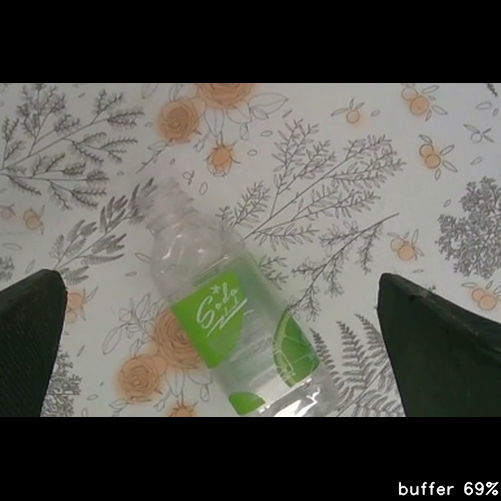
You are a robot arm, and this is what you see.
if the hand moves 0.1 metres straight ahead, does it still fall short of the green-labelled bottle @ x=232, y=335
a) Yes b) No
b) No
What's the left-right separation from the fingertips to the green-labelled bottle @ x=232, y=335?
right: 0.008 metres
